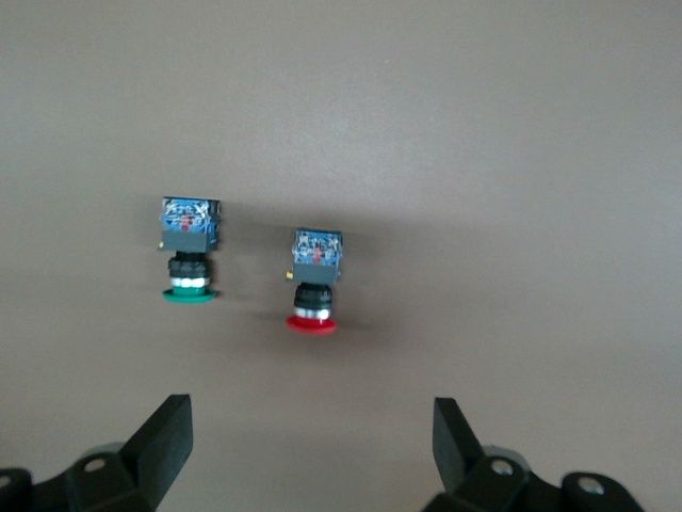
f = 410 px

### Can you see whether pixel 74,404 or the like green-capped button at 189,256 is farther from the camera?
Pixel 74,404 lies farther out.

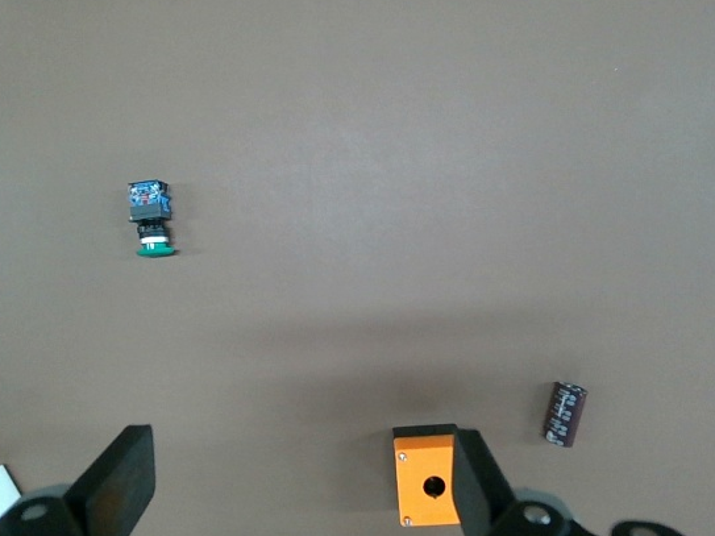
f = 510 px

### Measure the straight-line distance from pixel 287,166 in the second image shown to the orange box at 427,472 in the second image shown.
It comes to 35.0cm.

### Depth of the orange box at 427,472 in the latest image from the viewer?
Around 51.6cm.

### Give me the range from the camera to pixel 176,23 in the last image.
Looks like 54.3cm.

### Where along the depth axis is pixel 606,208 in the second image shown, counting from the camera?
Depth: 55.0cm.

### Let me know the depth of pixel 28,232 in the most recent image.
Maybe 56.1cm.

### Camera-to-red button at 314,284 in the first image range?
Depth: 31.6cm.

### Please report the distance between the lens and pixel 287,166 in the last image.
Approximately 55.2cm.

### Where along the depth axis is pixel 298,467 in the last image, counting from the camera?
The camera is 57.4cm from pixel 298,467 in the last image.

